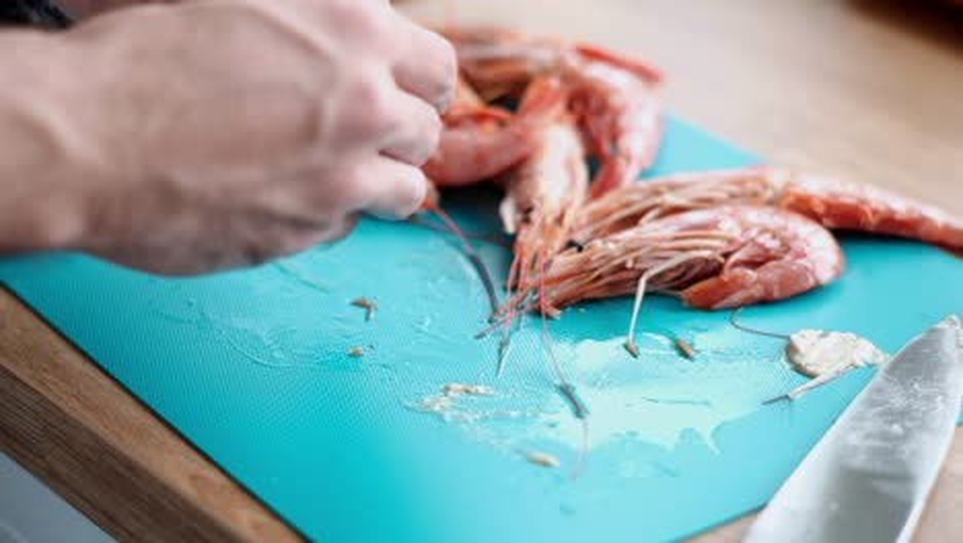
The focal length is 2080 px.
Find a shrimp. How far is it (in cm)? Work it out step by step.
Position in the image: (700, 260)
Endpoints: (542, 278), (838, 247)
Apparent size = √((838 − 542)² + (278 − 247)²) = 298 px
True size ≈ 10.5 cm
Depth = focal length × true size ÷ apparent size = 2080 × 10.5 ÷ 298 = 73.3 cm
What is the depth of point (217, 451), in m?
0.630
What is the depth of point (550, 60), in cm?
84.1
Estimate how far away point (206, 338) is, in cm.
68.1
